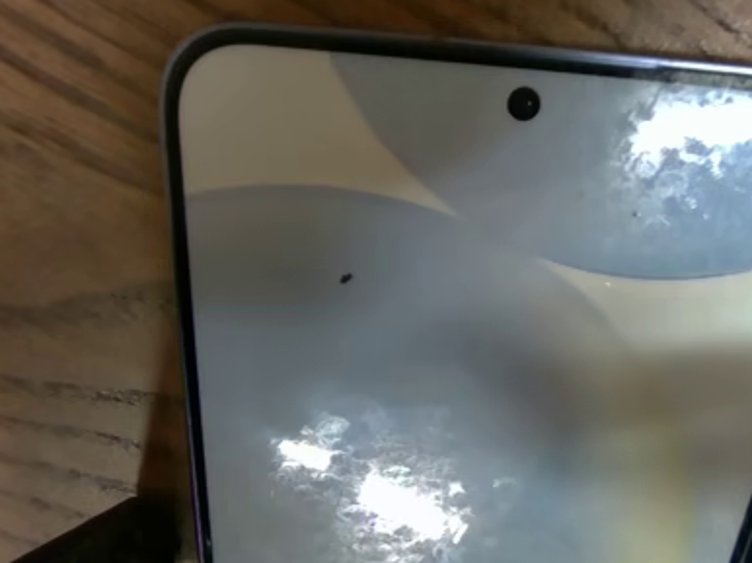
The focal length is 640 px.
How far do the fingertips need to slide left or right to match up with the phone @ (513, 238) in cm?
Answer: Right: 0.7 cm.
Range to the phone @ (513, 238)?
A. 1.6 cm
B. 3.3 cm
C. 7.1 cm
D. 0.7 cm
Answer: C
